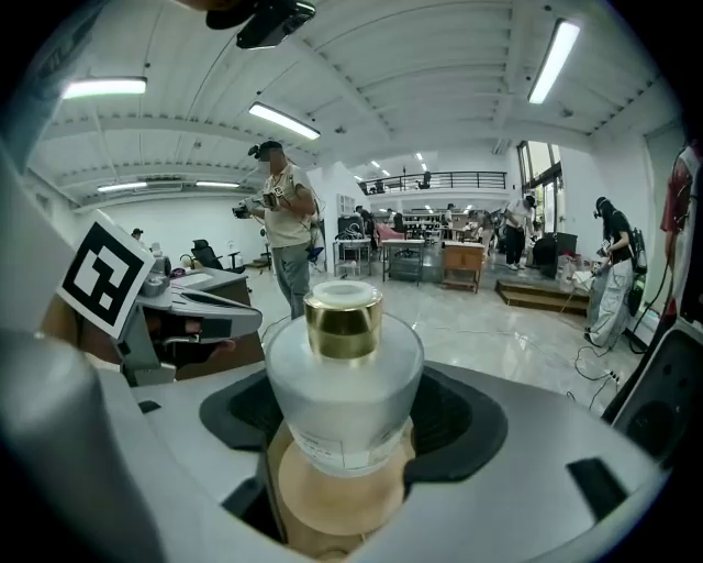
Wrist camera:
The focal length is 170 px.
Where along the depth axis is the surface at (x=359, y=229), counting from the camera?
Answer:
3.071m.
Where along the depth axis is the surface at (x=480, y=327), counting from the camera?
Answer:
1.340m.
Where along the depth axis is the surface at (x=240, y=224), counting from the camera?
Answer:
4.245m.
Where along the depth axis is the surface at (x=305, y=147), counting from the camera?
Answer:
2.699m.
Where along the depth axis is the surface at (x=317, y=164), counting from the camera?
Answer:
3.162m.
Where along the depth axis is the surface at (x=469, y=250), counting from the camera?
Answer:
2.026m.
